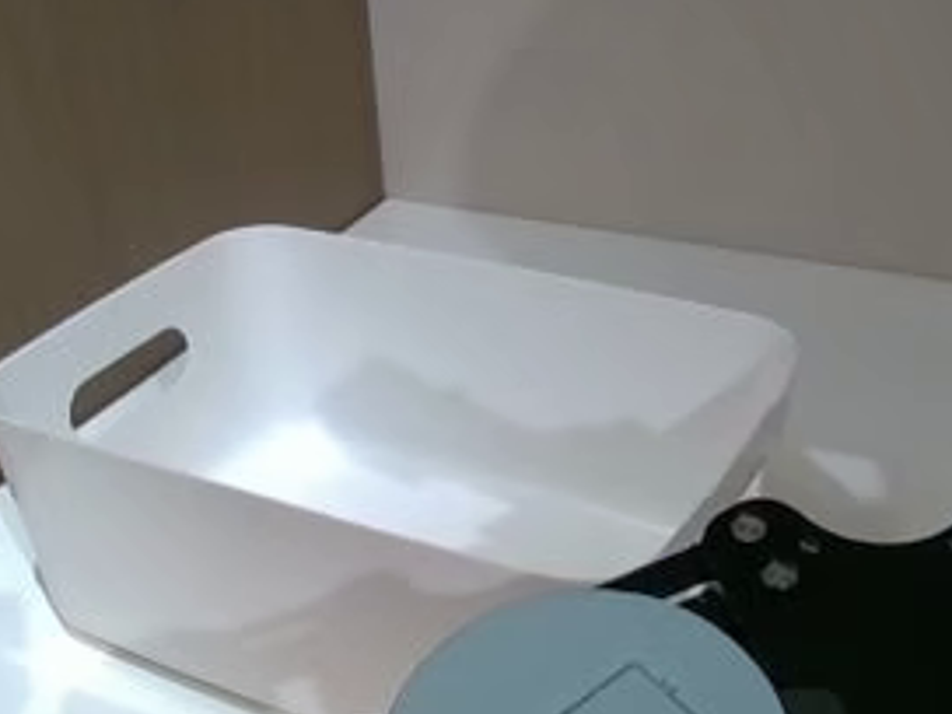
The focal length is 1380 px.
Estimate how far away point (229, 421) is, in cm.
69.5
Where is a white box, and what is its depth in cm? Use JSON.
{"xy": [393, 442], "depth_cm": 70.0}
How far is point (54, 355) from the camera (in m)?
0.591
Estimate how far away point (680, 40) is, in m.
0.816
